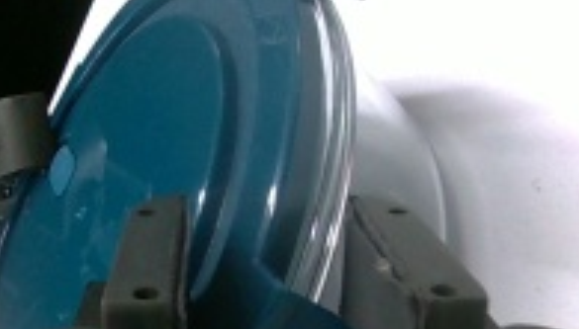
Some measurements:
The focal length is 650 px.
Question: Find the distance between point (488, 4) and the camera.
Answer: Roughly 17.7 centimetres

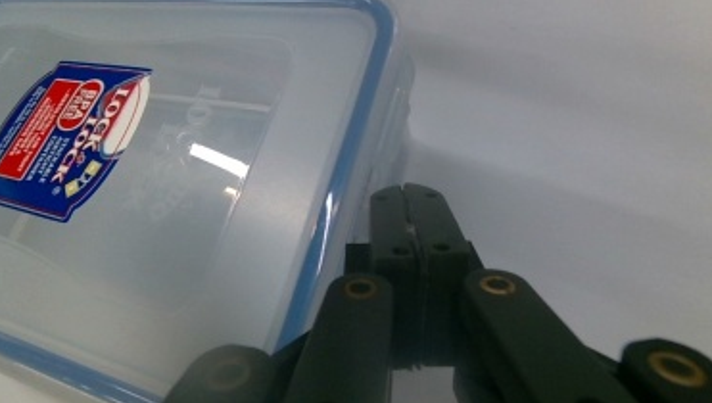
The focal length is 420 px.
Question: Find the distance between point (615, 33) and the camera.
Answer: Roughly 16.9 centimetres

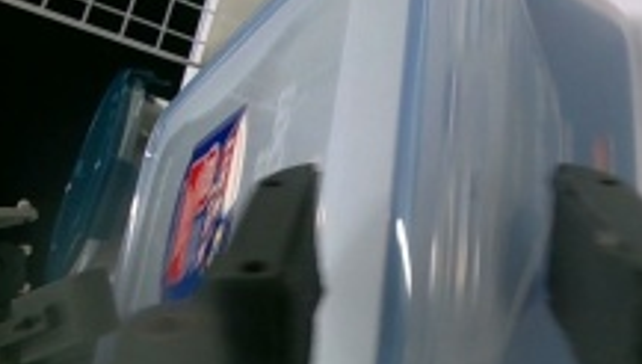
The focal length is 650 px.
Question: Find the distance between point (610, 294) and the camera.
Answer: Roughly 6.9 centimetres

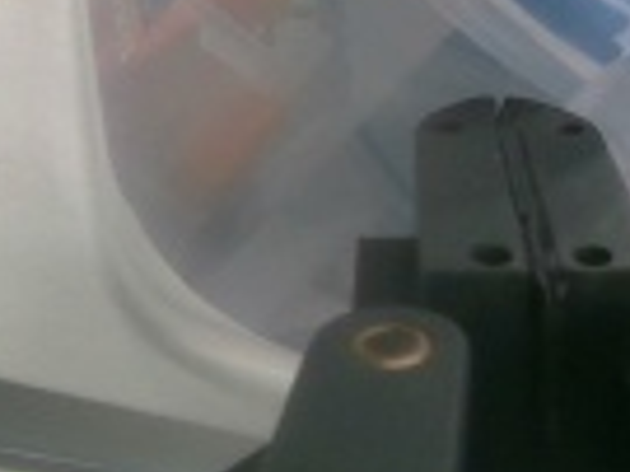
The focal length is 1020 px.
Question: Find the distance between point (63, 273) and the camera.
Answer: Roughly 11.1 centimetres

